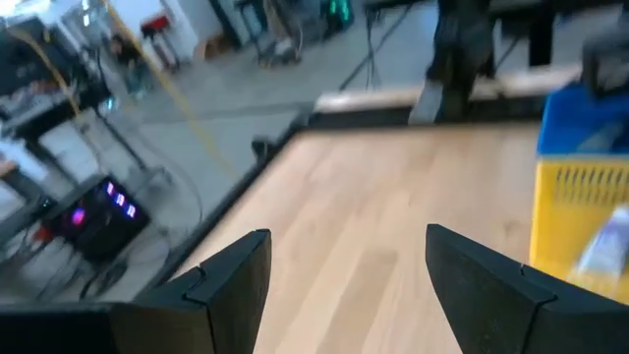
Prompt: lateral offset of the yellow bin @ (582, 183) from the gripper fingers in centimeters?
Response: right by 27.7

